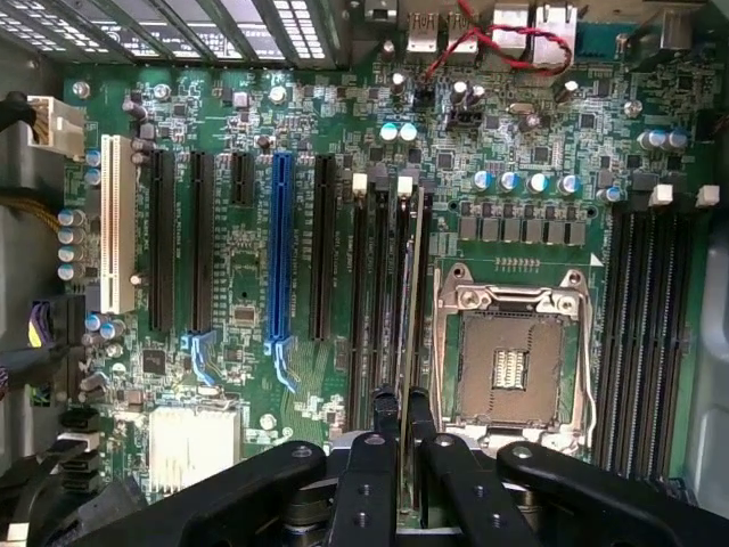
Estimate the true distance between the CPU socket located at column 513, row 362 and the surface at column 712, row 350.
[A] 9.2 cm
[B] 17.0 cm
A
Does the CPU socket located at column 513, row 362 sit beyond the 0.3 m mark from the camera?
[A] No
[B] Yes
A
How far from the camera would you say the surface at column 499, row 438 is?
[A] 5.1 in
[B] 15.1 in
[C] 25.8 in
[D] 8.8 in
D
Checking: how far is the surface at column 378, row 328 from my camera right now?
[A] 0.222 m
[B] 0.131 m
A
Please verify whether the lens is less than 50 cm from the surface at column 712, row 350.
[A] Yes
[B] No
A
